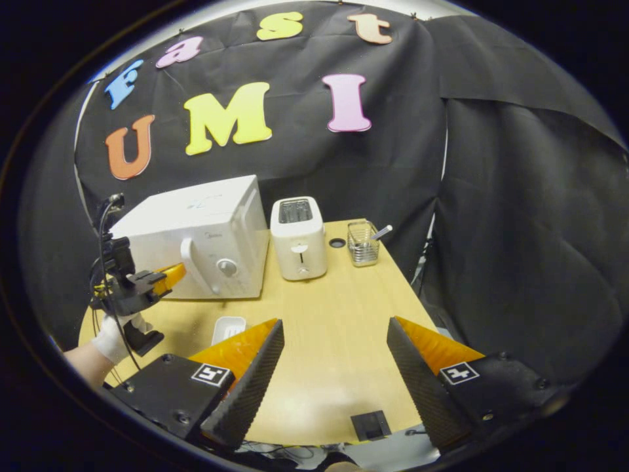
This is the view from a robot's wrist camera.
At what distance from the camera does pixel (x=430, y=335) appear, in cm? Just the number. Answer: 9.9
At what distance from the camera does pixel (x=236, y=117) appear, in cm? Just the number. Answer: 64.7
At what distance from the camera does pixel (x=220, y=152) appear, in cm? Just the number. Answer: 70.9
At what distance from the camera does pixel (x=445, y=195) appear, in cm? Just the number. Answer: 78.8
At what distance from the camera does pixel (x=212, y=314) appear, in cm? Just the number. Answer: 44.0
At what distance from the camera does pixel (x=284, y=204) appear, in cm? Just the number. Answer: 61.0
